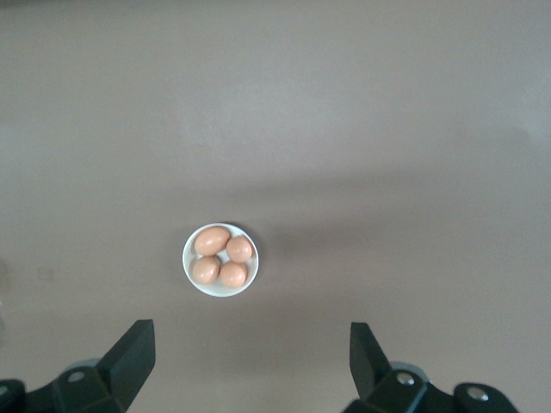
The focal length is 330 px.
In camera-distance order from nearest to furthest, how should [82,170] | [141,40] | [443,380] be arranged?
[141,40], [82,170], [443,380]

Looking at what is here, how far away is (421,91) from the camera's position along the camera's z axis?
1.664 feet

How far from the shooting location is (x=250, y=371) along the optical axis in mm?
602

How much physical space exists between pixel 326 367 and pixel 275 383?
3.84 inches

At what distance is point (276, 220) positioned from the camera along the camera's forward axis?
54.9cm

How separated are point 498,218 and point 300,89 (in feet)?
1.255

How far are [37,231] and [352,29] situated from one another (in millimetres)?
608

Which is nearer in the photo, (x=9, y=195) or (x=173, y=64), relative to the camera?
(x=173, y=64)

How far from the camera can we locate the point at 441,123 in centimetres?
51.5

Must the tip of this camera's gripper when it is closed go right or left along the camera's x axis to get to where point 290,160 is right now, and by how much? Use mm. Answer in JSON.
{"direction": "right", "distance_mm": 31}

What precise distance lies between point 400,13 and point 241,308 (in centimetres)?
53.2

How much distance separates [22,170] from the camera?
54.3 centimetres

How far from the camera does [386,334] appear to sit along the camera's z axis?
0.583 meters

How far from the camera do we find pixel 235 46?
0.501 metres

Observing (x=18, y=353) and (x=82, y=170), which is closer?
(x=82, y=170)

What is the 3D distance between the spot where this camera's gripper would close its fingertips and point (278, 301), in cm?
42.5

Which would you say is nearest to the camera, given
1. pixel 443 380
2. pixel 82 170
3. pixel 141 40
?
pixel 141 40

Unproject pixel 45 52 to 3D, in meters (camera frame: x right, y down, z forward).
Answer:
(-0.358, -0.239, 0.508)

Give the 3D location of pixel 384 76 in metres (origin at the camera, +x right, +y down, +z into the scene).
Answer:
(0.162, -0.201, 0.504)

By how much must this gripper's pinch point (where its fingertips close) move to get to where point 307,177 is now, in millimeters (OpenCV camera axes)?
(59, -108, 372)

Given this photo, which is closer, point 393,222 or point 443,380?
point 393,222

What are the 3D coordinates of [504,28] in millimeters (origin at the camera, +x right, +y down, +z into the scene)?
(335, -266, 489)

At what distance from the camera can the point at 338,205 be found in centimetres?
54.3

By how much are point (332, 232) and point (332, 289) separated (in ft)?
0.329

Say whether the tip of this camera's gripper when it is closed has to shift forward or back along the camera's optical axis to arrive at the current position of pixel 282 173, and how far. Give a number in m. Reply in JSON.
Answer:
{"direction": "forward", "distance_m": 0.371}

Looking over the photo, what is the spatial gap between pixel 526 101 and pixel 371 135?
0.241 metres

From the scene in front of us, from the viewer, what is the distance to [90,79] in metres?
0.514
